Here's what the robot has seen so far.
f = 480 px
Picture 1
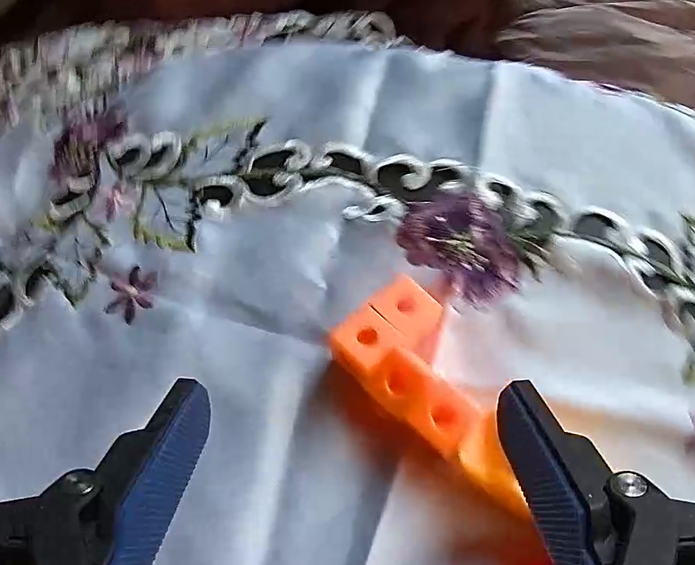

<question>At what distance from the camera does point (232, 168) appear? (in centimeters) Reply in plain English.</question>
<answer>It's roughly 23.5 cm from the lens.</answer>
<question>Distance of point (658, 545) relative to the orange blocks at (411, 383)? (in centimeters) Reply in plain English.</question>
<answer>Best guess: 10.9 cm.</answer>
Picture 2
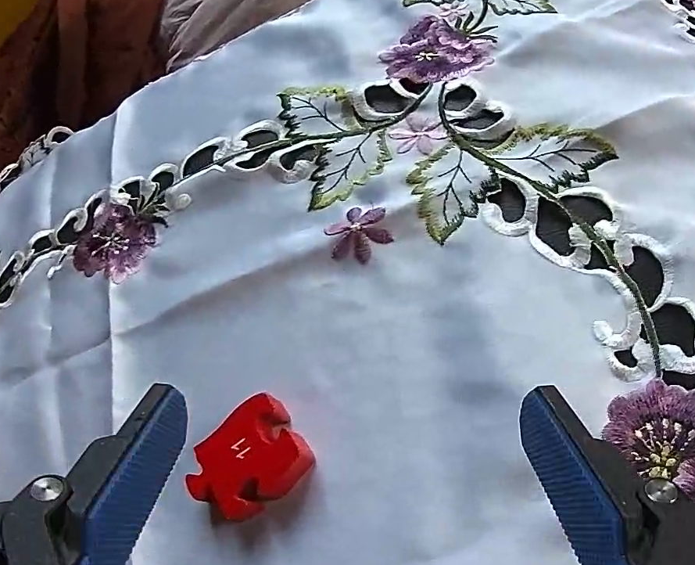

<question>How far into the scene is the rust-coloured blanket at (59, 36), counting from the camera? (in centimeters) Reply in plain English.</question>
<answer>Its depth is about 42.0 cm.</answer>
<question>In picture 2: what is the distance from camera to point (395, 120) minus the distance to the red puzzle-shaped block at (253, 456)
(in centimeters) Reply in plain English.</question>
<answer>7.1 cm.</answer>
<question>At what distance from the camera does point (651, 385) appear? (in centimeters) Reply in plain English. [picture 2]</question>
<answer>13.8 cm or so.</answer>
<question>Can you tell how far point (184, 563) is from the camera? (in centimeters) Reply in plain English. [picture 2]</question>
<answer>Somewhere near 15.5 cm.</answer>
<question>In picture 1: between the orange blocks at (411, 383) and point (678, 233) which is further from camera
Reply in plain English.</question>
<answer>That's point (678, 233).</answer>
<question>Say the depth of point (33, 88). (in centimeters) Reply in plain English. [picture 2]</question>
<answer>Looks like 46.1 cm.</answer>
